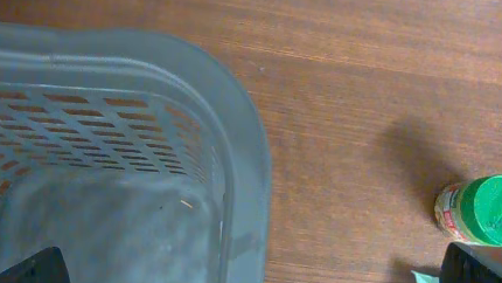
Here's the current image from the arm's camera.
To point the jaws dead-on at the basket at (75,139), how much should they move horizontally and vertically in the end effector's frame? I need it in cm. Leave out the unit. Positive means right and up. [-14.4, -6.5]
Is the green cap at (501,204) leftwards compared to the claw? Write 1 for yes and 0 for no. 0
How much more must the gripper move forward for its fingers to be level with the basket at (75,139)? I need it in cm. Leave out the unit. 19.7
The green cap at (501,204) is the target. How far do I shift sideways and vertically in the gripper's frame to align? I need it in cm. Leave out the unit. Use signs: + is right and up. [23.1, -14.4]
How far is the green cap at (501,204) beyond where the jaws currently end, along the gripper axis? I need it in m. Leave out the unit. 0.219
